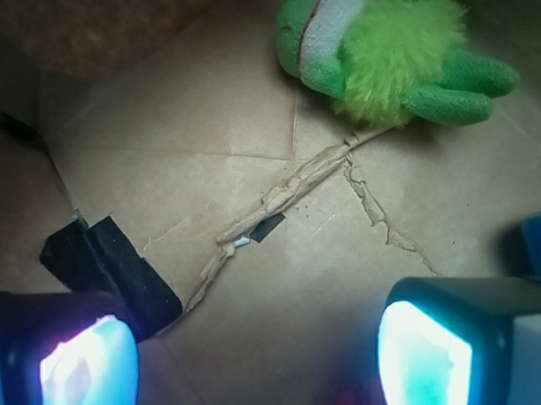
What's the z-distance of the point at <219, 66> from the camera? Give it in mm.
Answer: About 132 mm from the camera.
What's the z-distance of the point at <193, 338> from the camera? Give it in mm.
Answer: About 114 mm from the camera.
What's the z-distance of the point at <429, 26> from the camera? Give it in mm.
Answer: About 95 mm from the camera.
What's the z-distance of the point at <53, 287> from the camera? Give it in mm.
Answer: About 104 mm from the camera.
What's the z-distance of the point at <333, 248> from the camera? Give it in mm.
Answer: About 117 mm from the camera.
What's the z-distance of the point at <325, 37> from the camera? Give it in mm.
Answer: About 100 mm from the camera.
